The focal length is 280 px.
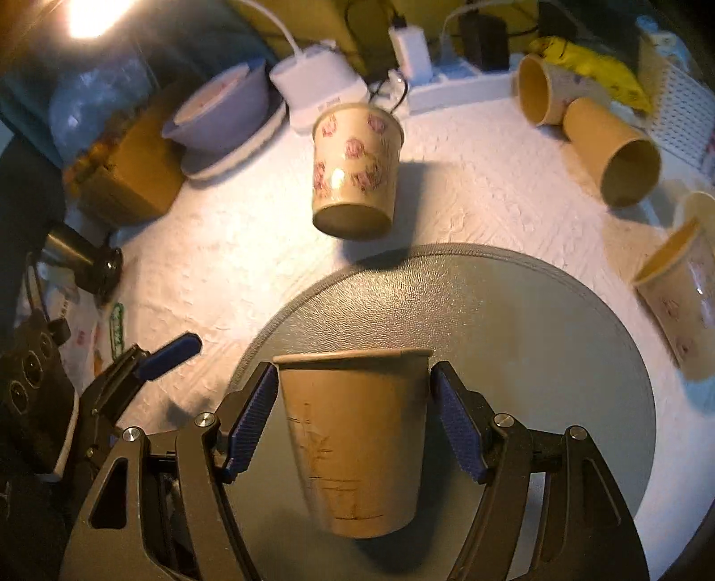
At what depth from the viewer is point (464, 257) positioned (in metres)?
0.165

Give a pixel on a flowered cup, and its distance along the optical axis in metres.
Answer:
(353, 174), 0.154 metres

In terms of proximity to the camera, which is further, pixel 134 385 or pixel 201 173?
pixel 201 173

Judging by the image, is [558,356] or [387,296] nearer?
[558,356]

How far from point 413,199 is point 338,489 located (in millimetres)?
192

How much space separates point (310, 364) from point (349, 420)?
2.5 cm

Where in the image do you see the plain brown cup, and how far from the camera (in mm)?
(353,443), 93 mm

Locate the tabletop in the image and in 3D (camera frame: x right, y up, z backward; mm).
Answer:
[215, 250], at (-140, 42, -251)

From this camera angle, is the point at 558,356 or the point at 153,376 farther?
the point at 153,376

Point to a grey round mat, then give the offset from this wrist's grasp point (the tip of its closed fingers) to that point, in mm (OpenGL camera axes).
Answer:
[514,322], offset (92, 19, -11)

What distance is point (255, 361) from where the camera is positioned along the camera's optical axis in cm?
18.9

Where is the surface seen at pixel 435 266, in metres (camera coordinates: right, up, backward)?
(0.052, 0.017, -0.171)

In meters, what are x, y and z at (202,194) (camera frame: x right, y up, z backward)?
(-0.197, 0.128, -0.304)

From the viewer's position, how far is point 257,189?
265mm

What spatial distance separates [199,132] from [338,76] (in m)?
0.179

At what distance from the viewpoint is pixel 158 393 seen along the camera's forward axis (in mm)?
215

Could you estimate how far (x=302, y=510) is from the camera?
13.7 centimetres

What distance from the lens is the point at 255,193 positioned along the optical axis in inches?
10.36

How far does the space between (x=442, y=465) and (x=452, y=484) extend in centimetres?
1.4

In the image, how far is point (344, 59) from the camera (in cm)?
24.1

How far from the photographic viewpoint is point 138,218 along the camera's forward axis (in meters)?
0.330
